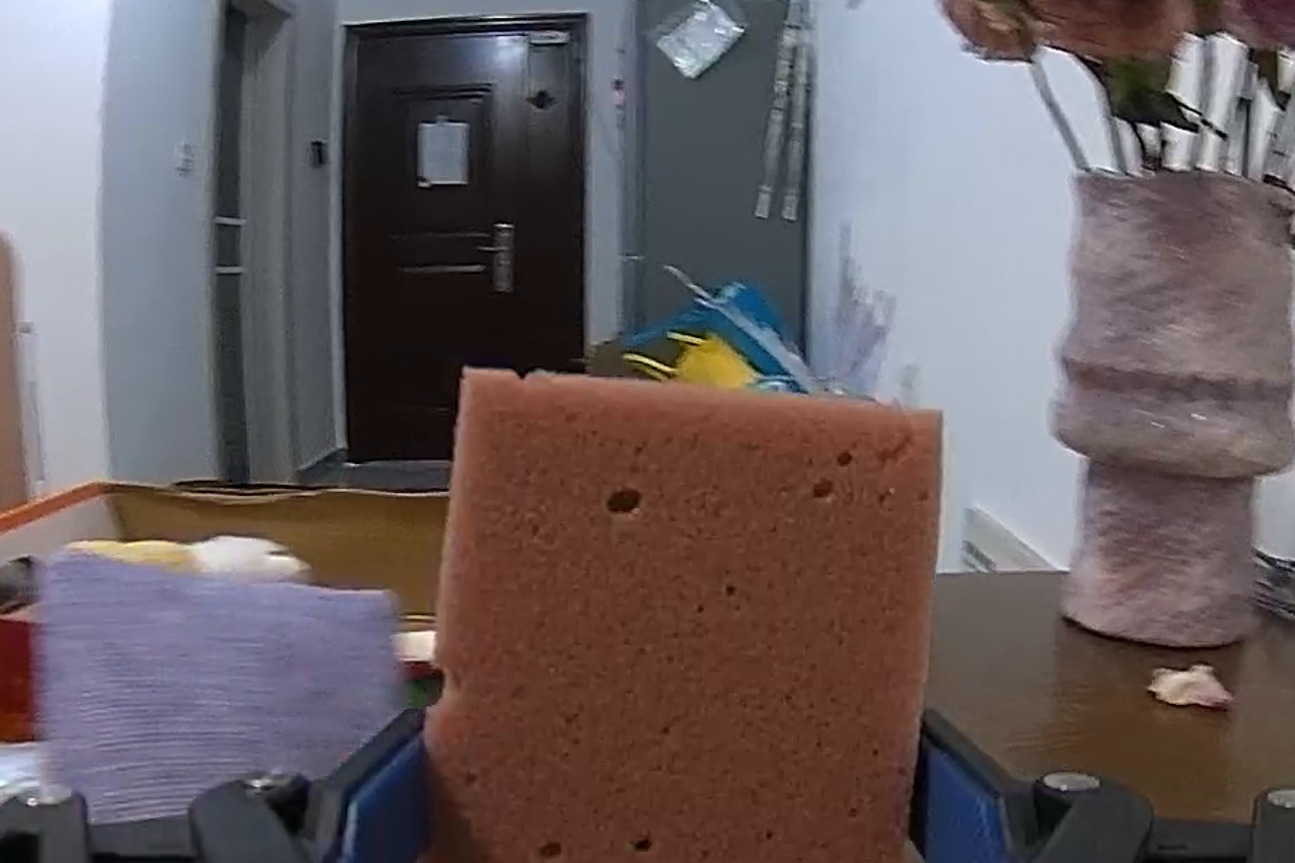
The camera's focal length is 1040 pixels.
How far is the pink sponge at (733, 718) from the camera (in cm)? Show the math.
Real size ≈ 5.9 cm
Endpoints: (446, 693), (915, 735)
Apparent size = √((915 - 446)² + (735 - 693)²) = 471 px
Distance = focal length × real size / apparent size = 1040 × 5.9 / 471 = 13.0 cm
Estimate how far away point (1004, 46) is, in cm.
52.1
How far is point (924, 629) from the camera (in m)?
0.12
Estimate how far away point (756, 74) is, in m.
2.87
